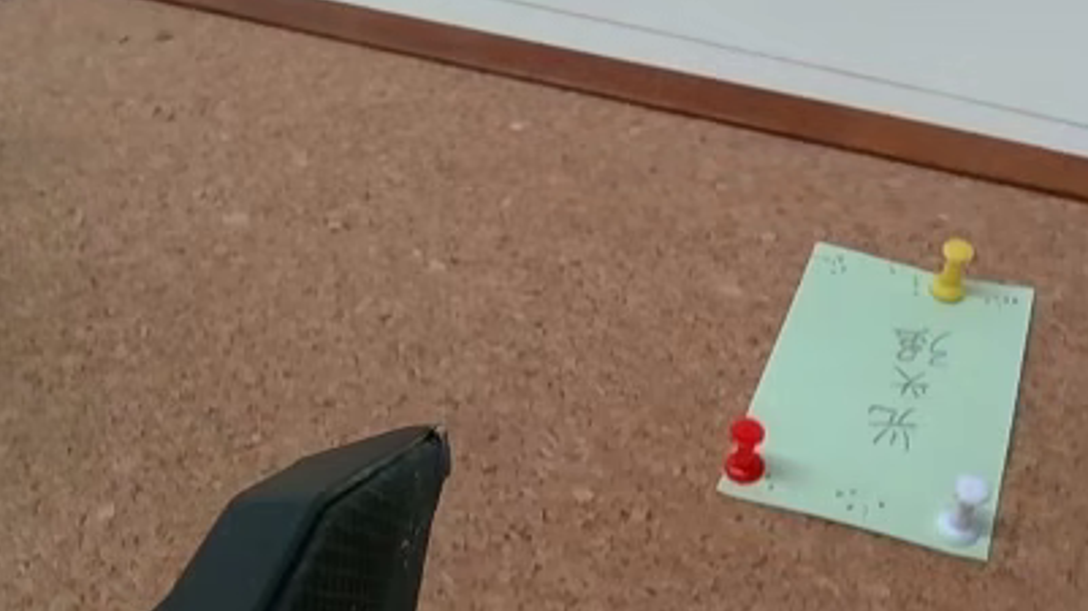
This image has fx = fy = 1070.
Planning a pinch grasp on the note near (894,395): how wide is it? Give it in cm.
5.1 centimetres.
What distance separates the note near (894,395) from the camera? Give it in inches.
8.5 inches.
